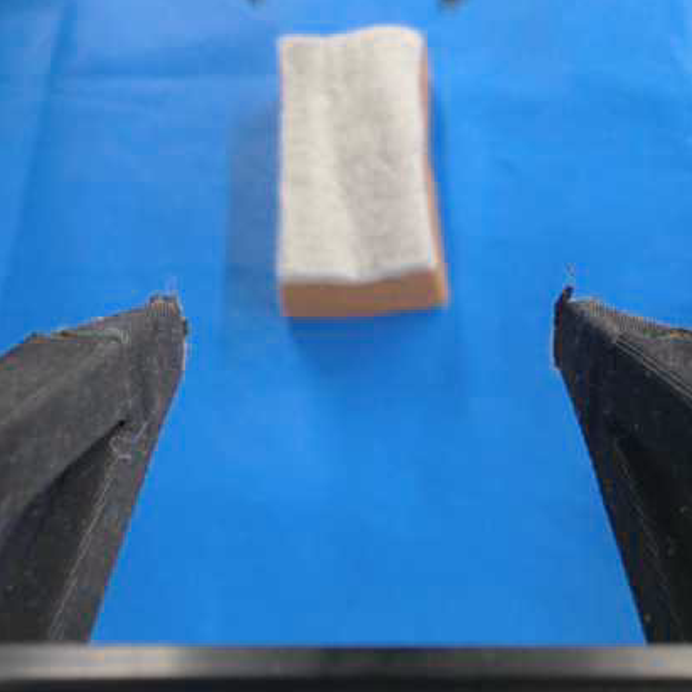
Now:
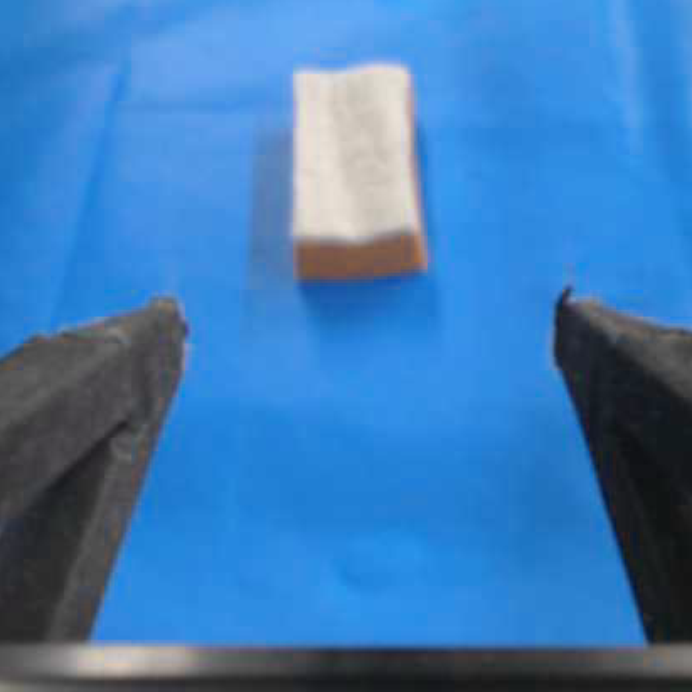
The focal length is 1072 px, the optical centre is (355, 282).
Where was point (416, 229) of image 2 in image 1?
[434, 261]
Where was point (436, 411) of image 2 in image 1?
[462, 503]
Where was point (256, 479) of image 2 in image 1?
[237, 593]
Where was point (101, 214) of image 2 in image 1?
[43, 223]
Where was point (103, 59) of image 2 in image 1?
[44, 10]
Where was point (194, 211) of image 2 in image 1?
[157, 219]
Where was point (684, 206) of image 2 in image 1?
out of view
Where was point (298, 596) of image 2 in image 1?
out of view
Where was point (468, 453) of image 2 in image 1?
[503, 563]
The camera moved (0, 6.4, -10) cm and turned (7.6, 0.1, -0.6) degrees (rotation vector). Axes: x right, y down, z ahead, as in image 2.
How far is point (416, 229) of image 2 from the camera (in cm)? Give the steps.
Same point in image 1: (434, 261)
Lens distortion: small
Without the rotation = (434, 261) rotated by (-7.6, -0.1, 0.6) degrees = (432, 405)
Disparity in y = 405 - 229 = 176 px
Pixels from centre = 405 - 282 = 123 px
Depth = (focal length · move down - pixels from centre · move ahead) / disparity = (1072 · 6.4 - 123 · (-10)) / 176 = (6860.8 - (-1230)) / 176 = 8090.8 / 176 = 46.0 cm
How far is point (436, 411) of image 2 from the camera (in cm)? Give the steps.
Same point in image 1: (462, 503)
Lens distortion: small
Without the rotation = (462, 503) rotated by (-7.6, -0.1, 0.6) degrees = (461, 657)
Disparity in y = 657 - 411 = 246 px
Pixels from centre = 657 - 282 = 375 px
Depth = (focal length · move down - pixels from centre · move ahead) / disparity = (1072 · 6.4 - 375 · (-10)) / 246 = (6860.8 - (-3750)) / 246 = 10610.8 / 246 = 43.1 cm
